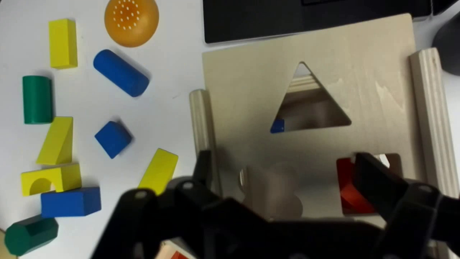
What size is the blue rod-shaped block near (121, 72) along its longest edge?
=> 2.7 inches
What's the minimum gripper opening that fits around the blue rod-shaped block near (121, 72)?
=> 1.1 inches
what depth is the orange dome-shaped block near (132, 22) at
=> 12.3 inches
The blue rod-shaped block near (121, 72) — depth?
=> 12.0 inches
